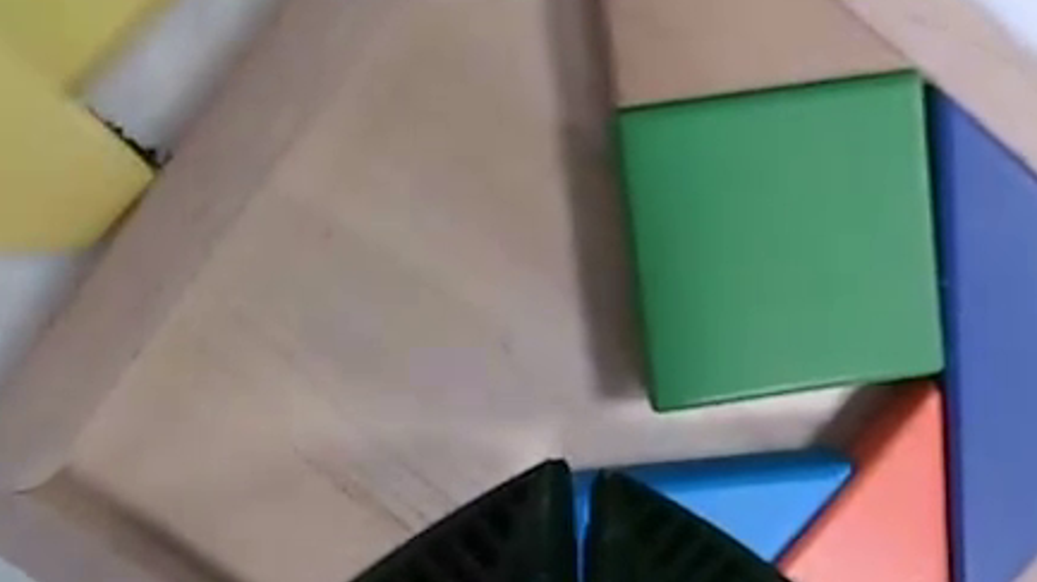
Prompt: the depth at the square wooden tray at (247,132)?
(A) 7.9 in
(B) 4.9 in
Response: B

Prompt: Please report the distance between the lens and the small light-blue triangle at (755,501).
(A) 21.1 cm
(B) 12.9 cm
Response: B

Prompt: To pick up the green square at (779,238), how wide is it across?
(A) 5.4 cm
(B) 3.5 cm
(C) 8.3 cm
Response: B

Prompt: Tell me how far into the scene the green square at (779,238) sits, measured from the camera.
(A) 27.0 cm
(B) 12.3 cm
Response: B

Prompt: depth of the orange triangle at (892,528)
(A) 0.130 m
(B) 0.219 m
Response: A

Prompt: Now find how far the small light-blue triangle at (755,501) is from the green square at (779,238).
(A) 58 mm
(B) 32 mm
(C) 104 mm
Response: B

